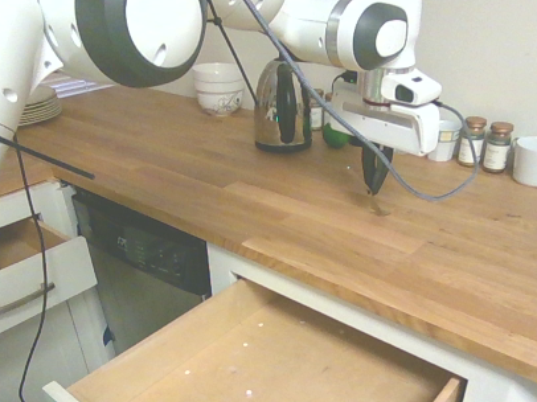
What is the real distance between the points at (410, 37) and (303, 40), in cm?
15.8
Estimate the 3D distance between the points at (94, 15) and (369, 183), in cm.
61.3
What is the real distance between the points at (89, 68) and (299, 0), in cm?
41.3
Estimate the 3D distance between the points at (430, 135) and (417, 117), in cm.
3.6
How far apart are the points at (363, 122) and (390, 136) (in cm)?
5.8
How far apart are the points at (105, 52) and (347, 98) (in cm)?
55.1
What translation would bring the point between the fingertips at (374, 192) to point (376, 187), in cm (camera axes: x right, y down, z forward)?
-0.2, -0.6, -2.2
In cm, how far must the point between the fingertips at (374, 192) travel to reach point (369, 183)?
2.3
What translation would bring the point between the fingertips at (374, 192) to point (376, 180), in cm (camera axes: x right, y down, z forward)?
-0.3, -1.6, -2.8
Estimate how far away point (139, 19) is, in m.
0.357
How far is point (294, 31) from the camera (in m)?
0.716
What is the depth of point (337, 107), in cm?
87.2
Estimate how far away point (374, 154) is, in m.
0.862
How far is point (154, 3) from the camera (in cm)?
35.7
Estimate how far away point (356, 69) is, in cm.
70.1
